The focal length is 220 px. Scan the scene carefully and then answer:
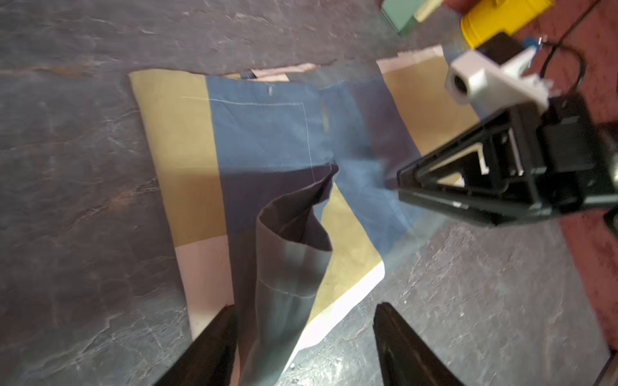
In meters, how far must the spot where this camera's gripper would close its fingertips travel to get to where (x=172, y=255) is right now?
0.12

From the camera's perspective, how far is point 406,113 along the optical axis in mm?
320

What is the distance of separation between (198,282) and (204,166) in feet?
0.27

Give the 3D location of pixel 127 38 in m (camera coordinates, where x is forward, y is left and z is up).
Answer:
(0.183, 0.152, 0.122)

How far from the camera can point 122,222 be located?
0.15 meters

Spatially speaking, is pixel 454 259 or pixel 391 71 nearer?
pixel 454 259

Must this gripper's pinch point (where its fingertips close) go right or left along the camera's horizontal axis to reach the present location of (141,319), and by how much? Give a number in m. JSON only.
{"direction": "left", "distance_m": 0.110}

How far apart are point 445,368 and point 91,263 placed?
0.20 metres

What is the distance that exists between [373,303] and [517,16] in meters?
0.57

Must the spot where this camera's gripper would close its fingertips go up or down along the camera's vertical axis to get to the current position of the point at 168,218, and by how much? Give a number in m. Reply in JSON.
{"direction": "up", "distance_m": 0.031}

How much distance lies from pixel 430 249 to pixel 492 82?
0.18 metres

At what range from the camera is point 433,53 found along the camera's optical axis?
40.2cm

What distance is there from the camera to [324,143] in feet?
0.77

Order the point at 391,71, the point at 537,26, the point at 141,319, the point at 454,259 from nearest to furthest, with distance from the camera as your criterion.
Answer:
the point at 141,319 → the point at 454,259 → the point at 391,71 → the point at 537,26

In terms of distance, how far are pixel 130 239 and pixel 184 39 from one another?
0.17m

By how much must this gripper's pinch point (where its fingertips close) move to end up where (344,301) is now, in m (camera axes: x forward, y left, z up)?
(0.098, -0.034, -0.042)

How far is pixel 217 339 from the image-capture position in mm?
74

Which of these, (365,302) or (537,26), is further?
(537,26)

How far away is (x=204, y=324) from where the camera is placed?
0.16 metres

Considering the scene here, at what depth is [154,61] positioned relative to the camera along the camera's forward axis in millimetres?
187

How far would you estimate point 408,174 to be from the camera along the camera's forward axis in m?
0.18

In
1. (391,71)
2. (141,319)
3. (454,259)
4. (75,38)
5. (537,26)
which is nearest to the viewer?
(141,319)

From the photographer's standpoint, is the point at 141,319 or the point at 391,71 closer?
the point at 141,319

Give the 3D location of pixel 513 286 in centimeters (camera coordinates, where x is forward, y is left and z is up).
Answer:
(33.2, -31.8, -13.7)

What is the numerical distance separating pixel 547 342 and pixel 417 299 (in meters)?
0.28

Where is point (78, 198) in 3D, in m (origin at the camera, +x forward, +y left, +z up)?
(0.145, 0.154, -0.005)

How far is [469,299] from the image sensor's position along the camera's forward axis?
11.10 inches
